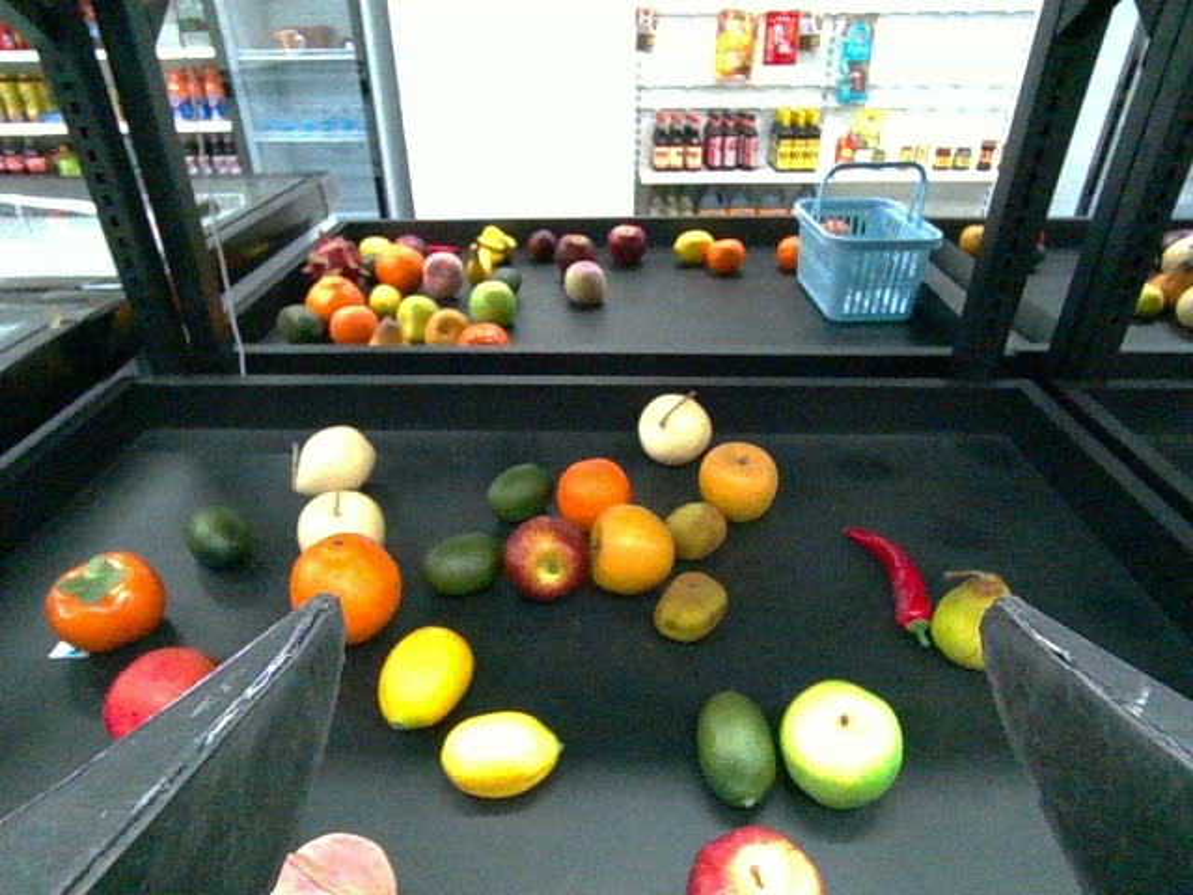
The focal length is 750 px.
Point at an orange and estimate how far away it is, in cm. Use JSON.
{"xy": [349, 567], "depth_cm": 65.0}
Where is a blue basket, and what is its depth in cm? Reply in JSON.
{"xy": [863, 275], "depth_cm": 128.9}
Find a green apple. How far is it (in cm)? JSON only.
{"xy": [839, 731], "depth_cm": 52.1}
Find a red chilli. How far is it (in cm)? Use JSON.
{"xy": [914, 605], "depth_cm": 68.0}
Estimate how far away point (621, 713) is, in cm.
60.5
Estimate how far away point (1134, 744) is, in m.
0.07
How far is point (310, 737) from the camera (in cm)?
9.1
